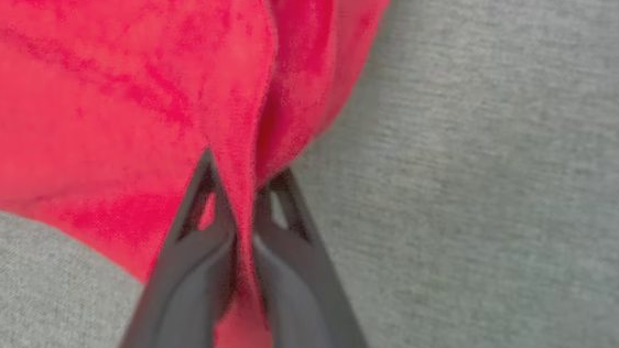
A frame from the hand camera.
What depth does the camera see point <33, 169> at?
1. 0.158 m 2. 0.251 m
1. 0.158 m
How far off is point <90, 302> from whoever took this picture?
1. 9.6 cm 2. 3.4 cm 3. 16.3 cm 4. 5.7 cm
3. 16.3 cm
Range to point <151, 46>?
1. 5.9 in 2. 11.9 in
1. 5.9 in
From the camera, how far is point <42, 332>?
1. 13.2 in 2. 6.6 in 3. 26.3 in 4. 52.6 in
2. 6.6 in
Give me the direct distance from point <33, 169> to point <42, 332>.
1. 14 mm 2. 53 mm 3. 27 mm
2. 53 mm
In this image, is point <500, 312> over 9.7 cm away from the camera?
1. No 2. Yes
2. Yes
